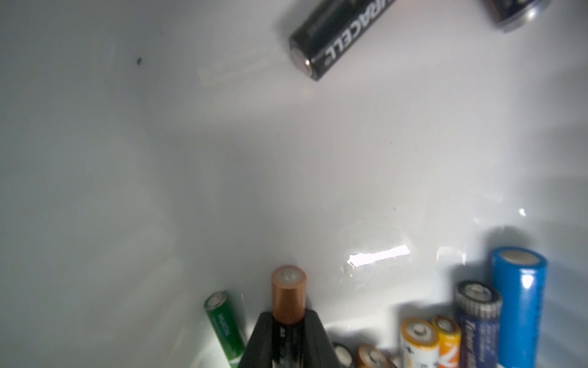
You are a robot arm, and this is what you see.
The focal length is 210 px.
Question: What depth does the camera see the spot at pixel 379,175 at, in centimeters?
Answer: 7.4

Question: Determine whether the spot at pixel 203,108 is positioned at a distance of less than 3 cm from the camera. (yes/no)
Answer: No.

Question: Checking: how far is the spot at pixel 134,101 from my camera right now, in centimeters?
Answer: 7.0

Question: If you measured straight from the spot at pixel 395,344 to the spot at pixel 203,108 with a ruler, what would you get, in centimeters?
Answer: 12.6

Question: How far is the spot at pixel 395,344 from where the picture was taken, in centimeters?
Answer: 9.7

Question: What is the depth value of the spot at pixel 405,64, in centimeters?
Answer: 6.4

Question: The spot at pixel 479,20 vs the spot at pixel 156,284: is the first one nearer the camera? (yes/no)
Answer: Yes.

